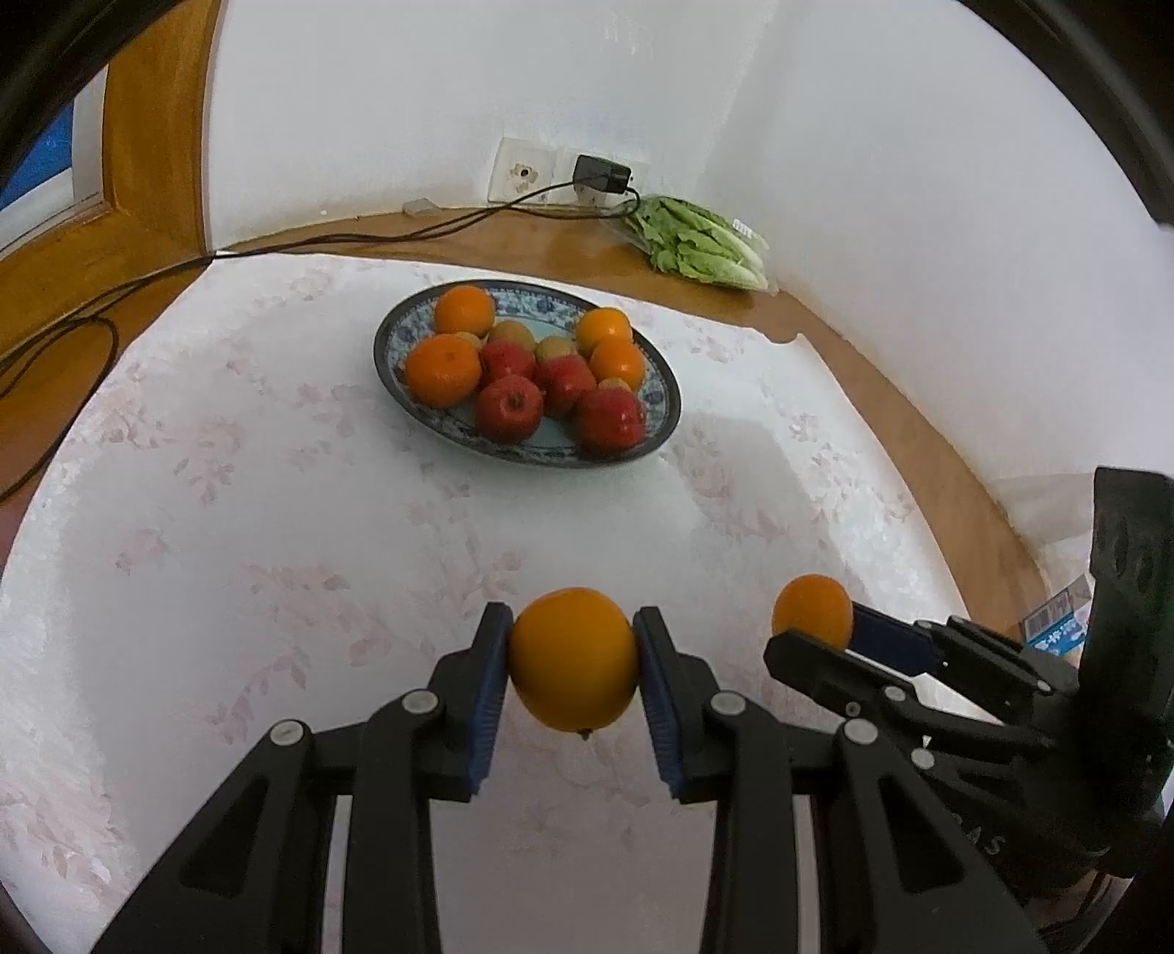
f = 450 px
Please tell me whether the orange at pixel x=572, y=643 or the blue-patterned plate at pixel x=544, y=310 is farther from the camera.
Answer:
The blue-patterned plate
How much jaw opening does the orange at pixel x=572, y=643 require? Use m.
Answer:
0.031 m
How far does the orange at pixel x=572, y=643 sit from the bagged lettuce at pixel x=687, y=240? Use m.
Answer:
0.516 m
